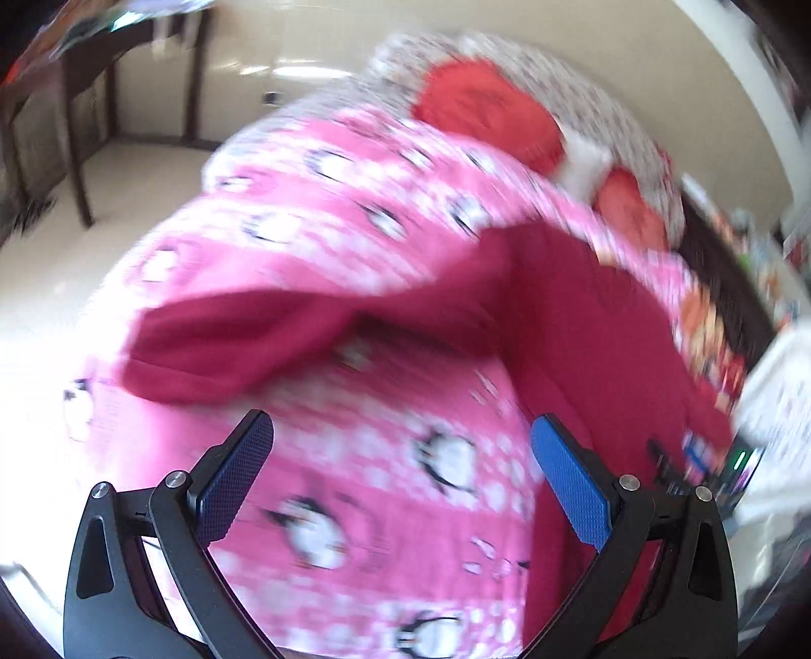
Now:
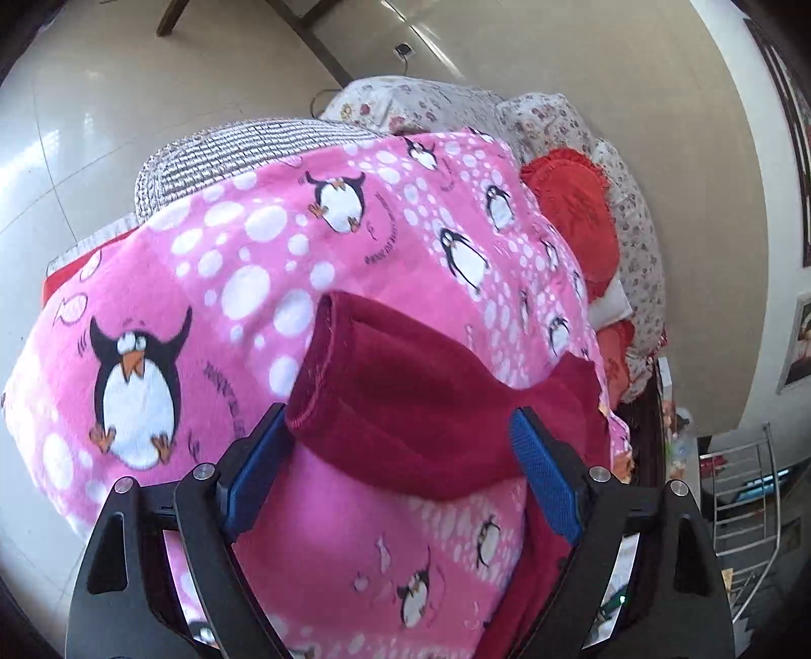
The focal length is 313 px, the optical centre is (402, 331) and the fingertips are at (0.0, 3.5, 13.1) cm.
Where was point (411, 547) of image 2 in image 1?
[275, 472]
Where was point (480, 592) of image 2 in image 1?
[478, 524]
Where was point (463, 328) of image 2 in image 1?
[256, 273]
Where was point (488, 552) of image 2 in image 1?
[458, 473]
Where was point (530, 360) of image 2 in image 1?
[425, 255]
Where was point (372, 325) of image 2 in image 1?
[161, 316]
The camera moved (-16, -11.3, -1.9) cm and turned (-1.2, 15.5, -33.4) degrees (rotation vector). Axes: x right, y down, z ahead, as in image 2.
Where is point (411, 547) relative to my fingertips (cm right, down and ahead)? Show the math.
In image 1: (275, 472)
Lens distortion: too large to triangulate
Estimated depth ≈ 15.8 cm
Right of the camera ≈ 0.6 cm
Down from the camera ≈ 13.1 cm
From the fingertips = (right, down, depth) − fingertips = (0.6, 13.1, 15.8) − (0.0, 3.5, 13.1) = (0.6, 9.6, 2.7) cm
If I closed now, would that point be between the fingertips? no
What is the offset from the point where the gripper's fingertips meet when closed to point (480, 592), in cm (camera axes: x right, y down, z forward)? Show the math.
In image 1: (478, 524)
Lens distortion: too large to triangulate
Estimated depth ≈ 21.9 cm
Right of the camera ≈ 7.7 cm
Down from the camera ≈ 25.4 cm
From the fingertips = (right, down, depth) − fingertips = (7.7, 25.4, 21.9) − (0.0, 3.5, 13.1) = (7.7, 21.9, 8.8) cm
If I closed now, would that point be between the fingertips? no
